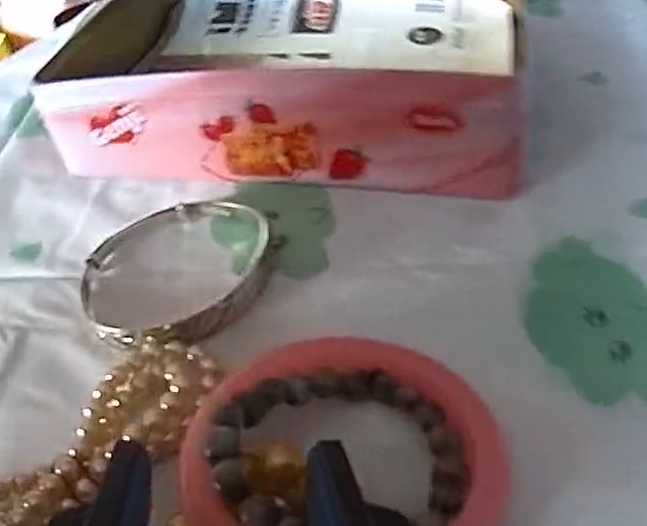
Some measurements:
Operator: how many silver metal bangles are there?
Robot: there's one silver metal bangle.
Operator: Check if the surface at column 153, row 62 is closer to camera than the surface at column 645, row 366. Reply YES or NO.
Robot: NO
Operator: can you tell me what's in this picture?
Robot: a gripper is over some bracelets and strings of shiny beads on a white tablecloth with green flower shapes, with a pink box decorated with strawberries behind them.
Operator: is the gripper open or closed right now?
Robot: it's open, with a gap between the two dark fingers.
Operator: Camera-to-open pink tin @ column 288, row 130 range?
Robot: ~0.213 meters
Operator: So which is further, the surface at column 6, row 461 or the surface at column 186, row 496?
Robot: the surface at column 6, row 461
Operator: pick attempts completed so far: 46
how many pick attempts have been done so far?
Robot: 46 pick attempts have been completed.
